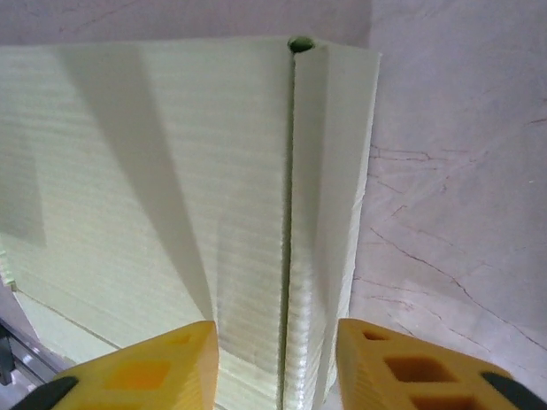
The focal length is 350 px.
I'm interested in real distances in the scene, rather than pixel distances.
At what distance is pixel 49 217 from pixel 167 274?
0.057 metres

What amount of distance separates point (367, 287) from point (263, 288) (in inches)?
1.91

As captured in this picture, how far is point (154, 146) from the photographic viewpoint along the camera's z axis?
0.271 feet

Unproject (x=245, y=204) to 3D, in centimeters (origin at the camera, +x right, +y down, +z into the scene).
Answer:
(-0.6, 0.0, 7.4)

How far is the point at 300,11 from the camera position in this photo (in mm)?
97

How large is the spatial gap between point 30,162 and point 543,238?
0.500 feet

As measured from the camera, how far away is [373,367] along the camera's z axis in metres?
0.065

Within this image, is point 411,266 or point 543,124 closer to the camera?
point 543,124

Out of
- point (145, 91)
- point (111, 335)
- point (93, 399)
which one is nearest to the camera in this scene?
point (93, 399)

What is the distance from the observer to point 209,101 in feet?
0.230

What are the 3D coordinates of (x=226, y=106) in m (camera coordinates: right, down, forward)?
(-0.009, -0.019, 0.068)

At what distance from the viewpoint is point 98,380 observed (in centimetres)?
6.3

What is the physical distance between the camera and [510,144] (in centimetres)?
8.3

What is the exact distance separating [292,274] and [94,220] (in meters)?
0.069

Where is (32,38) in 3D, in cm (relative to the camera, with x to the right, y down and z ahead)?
(-11.3, -7.8, 16.1)

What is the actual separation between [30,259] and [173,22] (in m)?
0.110

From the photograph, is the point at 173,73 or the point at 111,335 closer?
the point at 173,73

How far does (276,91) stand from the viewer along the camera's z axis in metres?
0.062

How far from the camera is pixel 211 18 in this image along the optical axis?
11.2 centimetres

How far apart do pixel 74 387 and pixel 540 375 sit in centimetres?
11.5

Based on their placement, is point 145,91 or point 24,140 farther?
point 24,140

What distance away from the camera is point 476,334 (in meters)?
0.101

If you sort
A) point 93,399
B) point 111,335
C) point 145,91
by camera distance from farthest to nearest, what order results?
point 111,335
point 145,91
point 93,399
